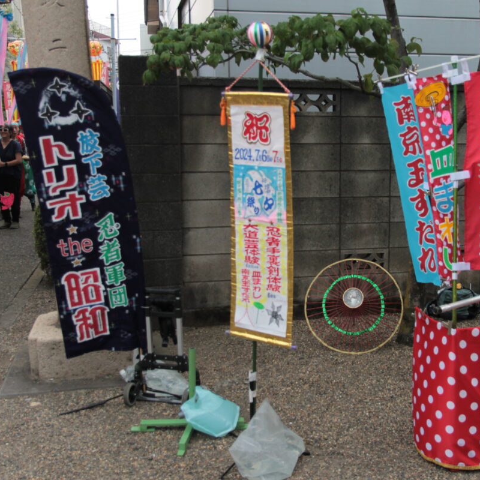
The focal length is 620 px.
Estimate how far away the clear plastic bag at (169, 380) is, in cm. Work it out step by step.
Opposite edges: (144, 375), (188, 385)
Real size ≈ 36.9 cm
Size in the image = sqrt((188 - 144)^2 + (385 - 375)^2) = 45 px
Depth = focal length * real size / size in the image = 620 * 36.9 / 45 = 508.4 cm
